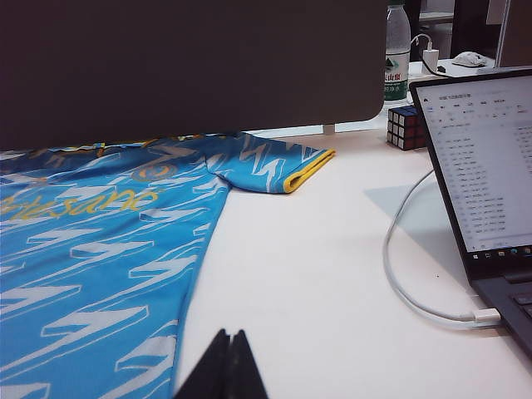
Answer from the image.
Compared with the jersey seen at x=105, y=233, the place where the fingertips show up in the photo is lower.
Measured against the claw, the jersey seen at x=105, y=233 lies left.
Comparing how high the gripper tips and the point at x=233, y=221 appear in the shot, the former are lower.
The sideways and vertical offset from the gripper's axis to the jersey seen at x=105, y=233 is 0.20 meters to the left and 0.20 meters down.
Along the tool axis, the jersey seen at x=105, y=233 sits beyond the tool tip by 0.31 meters.
